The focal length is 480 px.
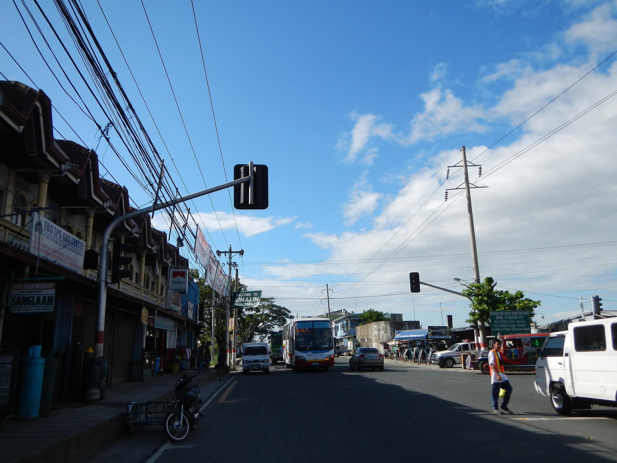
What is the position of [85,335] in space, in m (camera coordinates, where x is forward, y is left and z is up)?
(16.14, 7.48, -3.50)

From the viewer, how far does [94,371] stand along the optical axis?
11.8 m

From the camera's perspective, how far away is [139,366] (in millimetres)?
21688

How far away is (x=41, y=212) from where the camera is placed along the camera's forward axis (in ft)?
47.0

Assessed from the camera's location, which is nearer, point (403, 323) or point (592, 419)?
point (592, 419)

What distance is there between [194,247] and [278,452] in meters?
15.4

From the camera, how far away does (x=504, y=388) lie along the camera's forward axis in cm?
1093

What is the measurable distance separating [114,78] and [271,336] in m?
59.5

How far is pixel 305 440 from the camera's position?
28.1 feet

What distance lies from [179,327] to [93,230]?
18193mm

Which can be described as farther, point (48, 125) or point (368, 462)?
point (48, 125)

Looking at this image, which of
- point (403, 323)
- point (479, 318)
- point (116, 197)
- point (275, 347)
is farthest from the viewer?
point (403, 323)

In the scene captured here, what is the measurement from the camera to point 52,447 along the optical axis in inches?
268

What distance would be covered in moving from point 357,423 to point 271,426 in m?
1.81

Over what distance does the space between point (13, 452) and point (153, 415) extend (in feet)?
19.7

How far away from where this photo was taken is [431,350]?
135 feet

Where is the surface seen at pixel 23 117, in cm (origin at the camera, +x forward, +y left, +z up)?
(1080, 640, 256)

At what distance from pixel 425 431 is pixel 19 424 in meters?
7.55

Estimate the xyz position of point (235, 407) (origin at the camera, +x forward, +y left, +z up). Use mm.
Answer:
(13758, 2080, -5042)

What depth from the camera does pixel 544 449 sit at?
24.2ft

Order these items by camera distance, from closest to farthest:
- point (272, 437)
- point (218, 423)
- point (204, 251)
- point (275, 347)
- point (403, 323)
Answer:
point (272, 437)
point (218, 423)
point (204, 251)
point (275, 347)
point (403, 323)

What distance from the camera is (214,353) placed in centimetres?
4619
